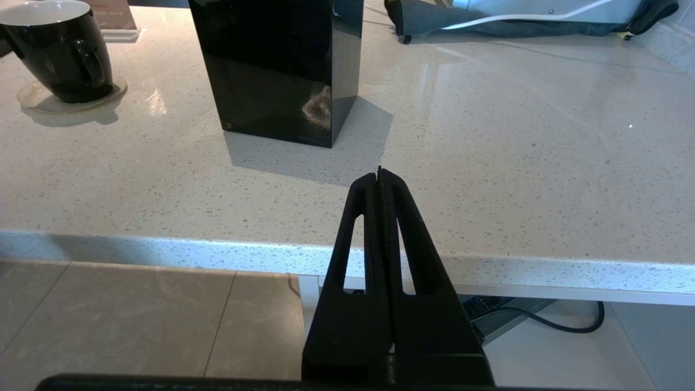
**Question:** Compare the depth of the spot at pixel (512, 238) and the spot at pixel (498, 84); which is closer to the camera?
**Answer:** spot at pixel (512, 238)

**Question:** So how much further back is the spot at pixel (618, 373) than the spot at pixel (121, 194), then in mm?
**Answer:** 651

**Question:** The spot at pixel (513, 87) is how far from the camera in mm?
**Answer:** 466

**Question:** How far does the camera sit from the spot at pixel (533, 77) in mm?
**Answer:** 491

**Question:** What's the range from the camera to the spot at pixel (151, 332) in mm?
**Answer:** 1074

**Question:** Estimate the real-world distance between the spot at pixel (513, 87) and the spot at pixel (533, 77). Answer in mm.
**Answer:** 53

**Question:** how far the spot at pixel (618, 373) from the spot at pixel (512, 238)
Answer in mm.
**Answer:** 1037

